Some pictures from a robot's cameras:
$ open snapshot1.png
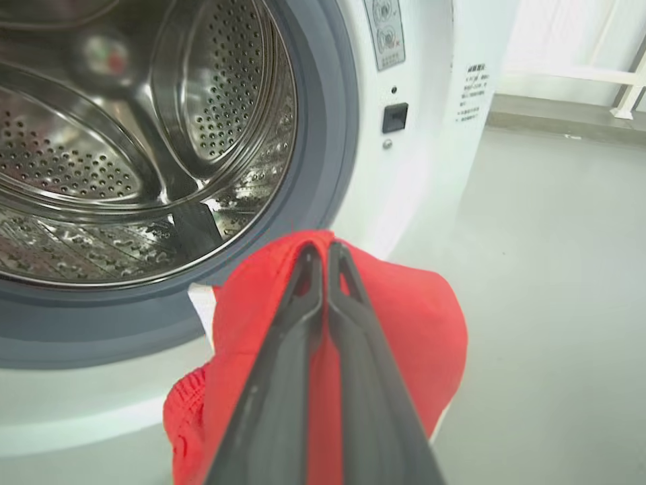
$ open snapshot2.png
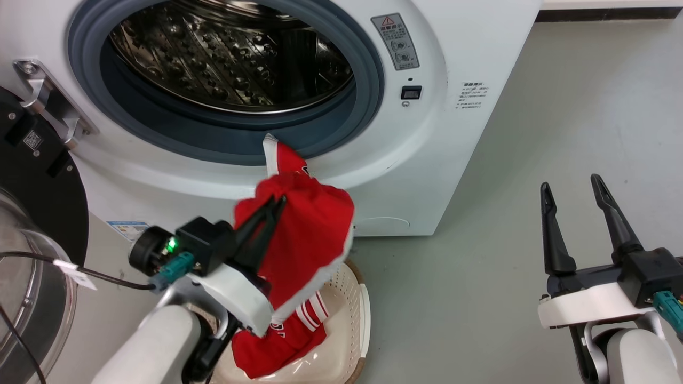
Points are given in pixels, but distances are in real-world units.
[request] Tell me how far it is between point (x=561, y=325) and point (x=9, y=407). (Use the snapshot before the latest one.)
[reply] 848 millimetres.
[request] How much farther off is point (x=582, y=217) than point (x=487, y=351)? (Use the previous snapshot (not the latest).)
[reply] 296 millimetres.
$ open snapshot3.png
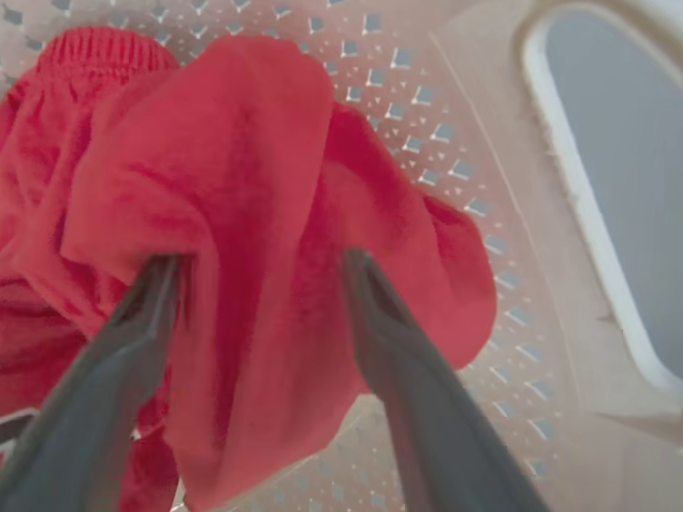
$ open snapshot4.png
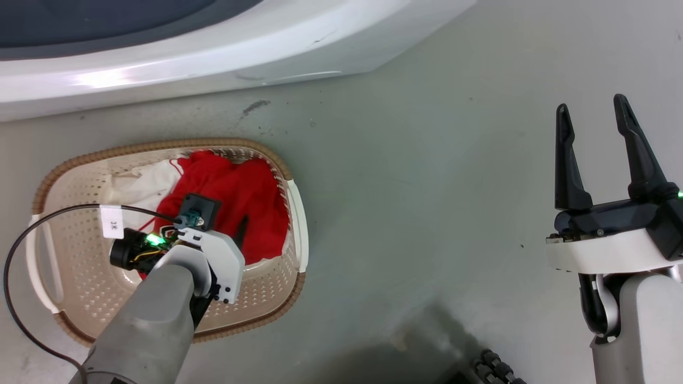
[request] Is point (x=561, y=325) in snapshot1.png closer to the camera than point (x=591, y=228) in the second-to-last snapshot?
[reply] No.
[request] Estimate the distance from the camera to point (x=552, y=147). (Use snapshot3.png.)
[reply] 132 millimetres.
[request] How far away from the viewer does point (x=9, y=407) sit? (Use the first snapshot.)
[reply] 263 millimetres.
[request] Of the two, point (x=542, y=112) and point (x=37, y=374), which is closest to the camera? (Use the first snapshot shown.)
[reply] Point (x=37, y=374).
